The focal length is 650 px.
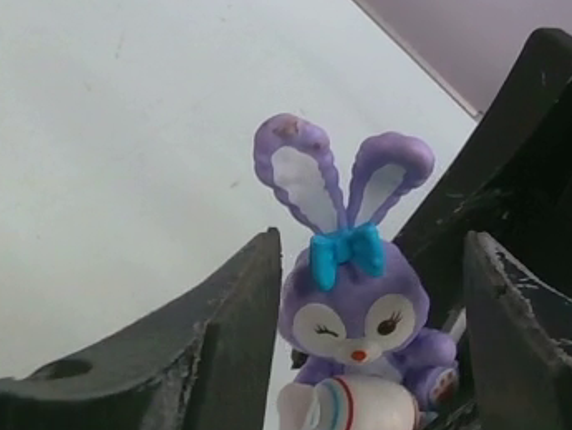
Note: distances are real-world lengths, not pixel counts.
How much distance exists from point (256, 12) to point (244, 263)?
0.51m

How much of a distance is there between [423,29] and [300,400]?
0.64 meters

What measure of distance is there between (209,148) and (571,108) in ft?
1.17

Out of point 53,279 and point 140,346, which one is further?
point 53,279

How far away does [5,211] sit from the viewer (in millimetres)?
425

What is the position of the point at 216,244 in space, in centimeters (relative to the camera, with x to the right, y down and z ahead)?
(-4.8, 2.1, 47.2)

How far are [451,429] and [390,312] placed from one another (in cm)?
3.5

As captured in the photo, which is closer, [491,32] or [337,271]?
[337,271]

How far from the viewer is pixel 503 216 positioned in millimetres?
197

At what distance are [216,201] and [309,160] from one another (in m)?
0.36

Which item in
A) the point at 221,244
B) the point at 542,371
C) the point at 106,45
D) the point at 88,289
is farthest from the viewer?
the point at 106,45

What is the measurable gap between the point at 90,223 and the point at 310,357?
31.4 cm

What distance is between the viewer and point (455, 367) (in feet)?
0.54

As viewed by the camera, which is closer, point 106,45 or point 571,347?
point 571,347

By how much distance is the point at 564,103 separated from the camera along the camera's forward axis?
0.580 feet

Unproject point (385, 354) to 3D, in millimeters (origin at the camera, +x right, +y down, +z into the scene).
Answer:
(25, 34, 159)

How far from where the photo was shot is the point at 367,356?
15.2 centimetres

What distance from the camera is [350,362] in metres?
0.15

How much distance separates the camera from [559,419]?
7.2 centimetres

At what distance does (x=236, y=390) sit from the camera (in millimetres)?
111

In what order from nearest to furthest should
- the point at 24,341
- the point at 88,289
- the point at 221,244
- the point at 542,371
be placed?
the point at 542,371, the point at 24,341, the point at 88,289, the point at 221,244

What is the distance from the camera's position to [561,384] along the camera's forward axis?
2.81 inches

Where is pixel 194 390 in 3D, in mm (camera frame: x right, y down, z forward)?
(-11, 23, 88)
